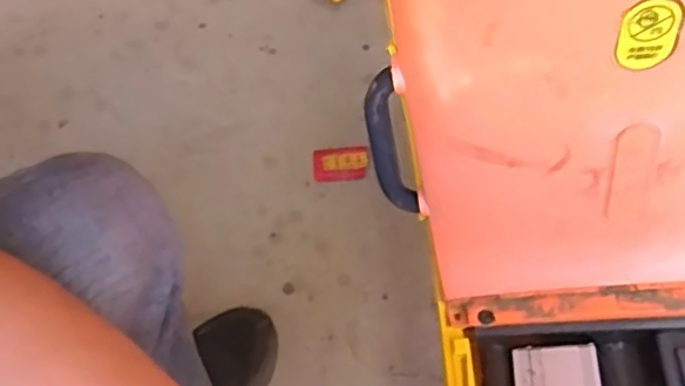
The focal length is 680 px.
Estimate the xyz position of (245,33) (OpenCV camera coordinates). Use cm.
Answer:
(-14.3, -23.6, 101.2)

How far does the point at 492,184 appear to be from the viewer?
1.656 feet

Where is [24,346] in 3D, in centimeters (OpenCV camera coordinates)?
(-12.4, 6.0, 26.3)

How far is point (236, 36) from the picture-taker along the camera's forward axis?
1.009m

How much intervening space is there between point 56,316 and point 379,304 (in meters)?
0.580

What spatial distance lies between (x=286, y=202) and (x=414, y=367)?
26.2 cm

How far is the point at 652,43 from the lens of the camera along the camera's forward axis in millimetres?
393

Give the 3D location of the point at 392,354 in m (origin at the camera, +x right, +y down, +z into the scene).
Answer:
(0.059, 0.193, 0.815)

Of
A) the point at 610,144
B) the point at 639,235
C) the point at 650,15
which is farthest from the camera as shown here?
the point at 639,235

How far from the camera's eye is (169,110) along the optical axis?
953 mm

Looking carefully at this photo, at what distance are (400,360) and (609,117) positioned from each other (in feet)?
1.504

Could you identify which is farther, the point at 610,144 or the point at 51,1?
the point at 51,1

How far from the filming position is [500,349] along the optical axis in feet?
1.946

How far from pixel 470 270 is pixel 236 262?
0.363 meters

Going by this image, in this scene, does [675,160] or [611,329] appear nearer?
[675,160]

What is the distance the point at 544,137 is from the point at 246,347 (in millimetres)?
443

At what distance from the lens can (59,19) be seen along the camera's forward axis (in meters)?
1.015

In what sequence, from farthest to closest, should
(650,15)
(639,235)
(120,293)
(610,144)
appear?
(639,235) > (610,144) > (650,15) > (120,293)

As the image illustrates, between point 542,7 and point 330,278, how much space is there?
521mm

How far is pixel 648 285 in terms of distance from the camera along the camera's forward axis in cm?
55.3

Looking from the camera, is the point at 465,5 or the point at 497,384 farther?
the point at 497,384

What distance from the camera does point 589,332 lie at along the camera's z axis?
0.572 m

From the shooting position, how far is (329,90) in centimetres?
95.7
